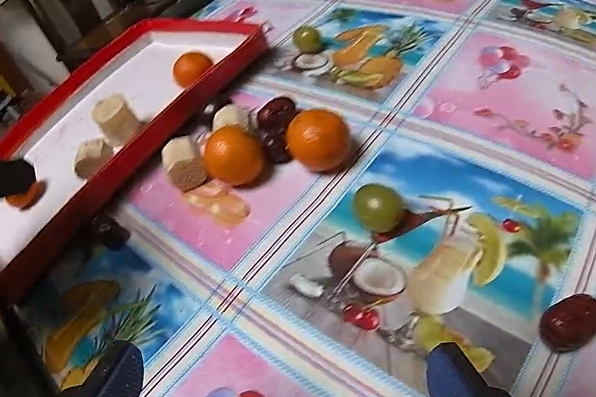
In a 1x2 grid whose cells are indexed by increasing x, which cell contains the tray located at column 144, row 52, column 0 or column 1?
column 0

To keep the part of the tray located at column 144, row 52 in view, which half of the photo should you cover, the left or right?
right

